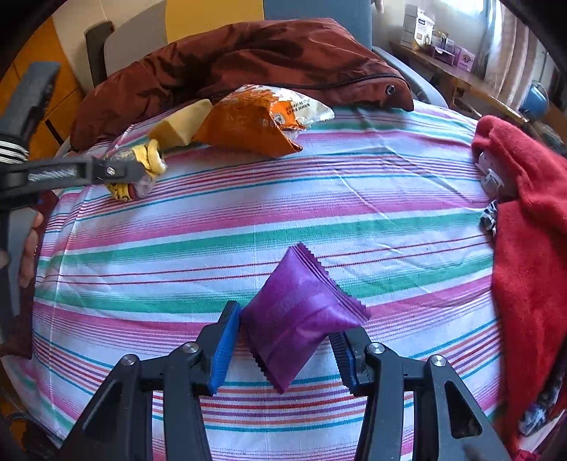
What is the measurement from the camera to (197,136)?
18.4 cm

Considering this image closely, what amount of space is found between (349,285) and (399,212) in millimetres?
77

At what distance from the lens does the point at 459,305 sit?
0.116 metres

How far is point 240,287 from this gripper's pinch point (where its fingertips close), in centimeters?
3.1

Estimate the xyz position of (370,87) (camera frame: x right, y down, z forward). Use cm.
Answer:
(10.2, -18.6, 18.6)

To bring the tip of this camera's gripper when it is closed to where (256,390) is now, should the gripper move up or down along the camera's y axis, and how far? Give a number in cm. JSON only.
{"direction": "down", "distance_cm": 4.5}

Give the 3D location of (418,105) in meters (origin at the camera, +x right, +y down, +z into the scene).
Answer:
(0.218, -0.229, 0.241)

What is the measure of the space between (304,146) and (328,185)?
55mm

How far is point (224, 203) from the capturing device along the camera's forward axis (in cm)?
17.0

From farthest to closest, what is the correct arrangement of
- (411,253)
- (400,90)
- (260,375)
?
(400,90) > (411,253) > (260,375)

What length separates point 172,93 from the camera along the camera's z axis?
0.821 ft

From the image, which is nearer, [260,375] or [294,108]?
[260,375]

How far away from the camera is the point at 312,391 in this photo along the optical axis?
0.339 ft

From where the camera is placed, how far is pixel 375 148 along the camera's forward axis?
0.188 meters

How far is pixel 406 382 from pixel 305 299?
0.181ft

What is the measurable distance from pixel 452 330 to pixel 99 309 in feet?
0.897

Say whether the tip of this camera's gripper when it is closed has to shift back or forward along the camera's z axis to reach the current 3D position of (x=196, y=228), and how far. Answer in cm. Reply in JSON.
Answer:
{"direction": "forward", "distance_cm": 3.1}

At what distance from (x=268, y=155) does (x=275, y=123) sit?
3.5 cm

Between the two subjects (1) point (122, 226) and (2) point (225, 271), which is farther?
(1) point (122, 226)

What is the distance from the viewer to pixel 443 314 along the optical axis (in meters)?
0.116

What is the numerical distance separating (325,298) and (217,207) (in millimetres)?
121

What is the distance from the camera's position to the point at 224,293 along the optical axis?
135mm

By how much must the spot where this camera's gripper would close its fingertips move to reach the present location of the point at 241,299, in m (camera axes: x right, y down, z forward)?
(-0.027, -0.004, 0.004)

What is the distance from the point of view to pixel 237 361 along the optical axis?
0.374 ft

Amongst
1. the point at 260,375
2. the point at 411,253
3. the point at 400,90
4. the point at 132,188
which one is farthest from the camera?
the point at 400,90

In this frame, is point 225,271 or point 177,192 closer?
point 225,271

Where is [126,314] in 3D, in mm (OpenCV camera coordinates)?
(-118, 50, 129)
